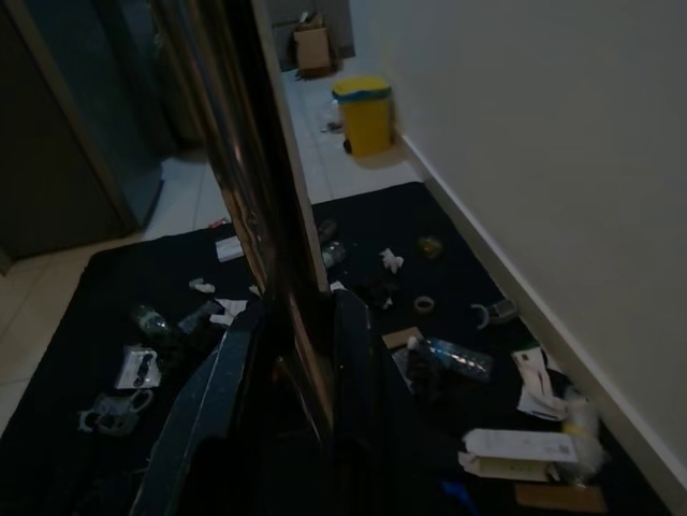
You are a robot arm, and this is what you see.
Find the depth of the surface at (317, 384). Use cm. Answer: 10.0
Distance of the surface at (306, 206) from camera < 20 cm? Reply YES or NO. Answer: YES.
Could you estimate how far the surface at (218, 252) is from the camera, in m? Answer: 1.217
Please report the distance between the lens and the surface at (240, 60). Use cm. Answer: 6.9
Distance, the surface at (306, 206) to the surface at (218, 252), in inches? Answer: 46.6
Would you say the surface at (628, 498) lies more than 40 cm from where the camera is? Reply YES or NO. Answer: YES.
